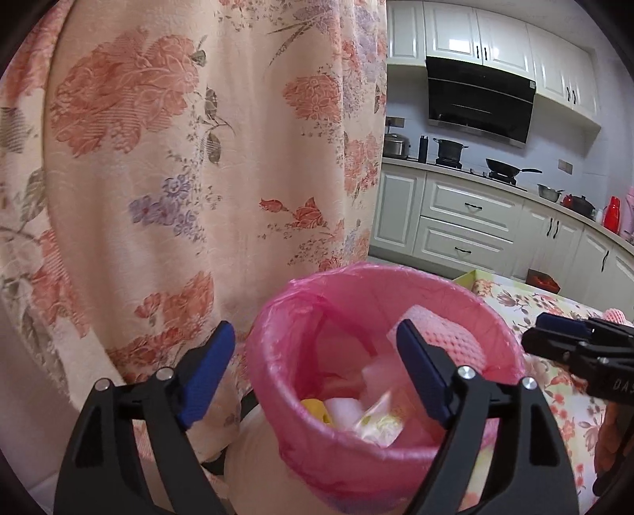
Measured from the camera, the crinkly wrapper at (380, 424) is 0.207m away.
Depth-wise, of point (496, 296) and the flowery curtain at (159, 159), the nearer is the flowery curtain at (159, 159).
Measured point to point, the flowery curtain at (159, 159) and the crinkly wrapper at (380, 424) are 0.303m apart.
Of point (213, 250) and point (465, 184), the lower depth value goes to point (213, 250).
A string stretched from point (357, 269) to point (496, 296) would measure 0.309m.
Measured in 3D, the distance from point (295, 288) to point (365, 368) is 0.167m.
